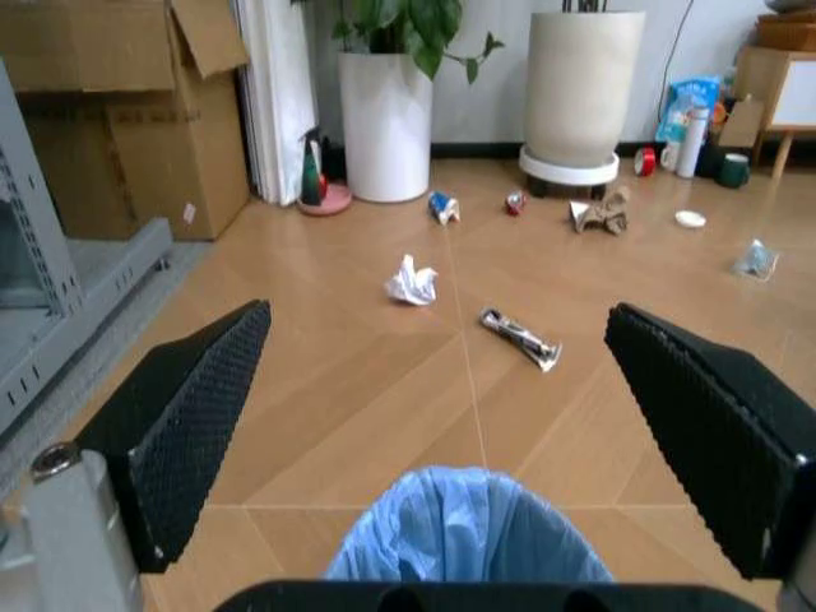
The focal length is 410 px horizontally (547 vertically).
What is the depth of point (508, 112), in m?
2.011
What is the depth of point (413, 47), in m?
1.371
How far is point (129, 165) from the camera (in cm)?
129.6
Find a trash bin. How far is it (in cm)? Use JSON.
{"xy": [466, 528], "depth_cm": 37.9}
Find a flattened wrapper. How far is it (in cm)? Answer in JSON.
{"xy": [522, 338], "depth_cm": 94.5}
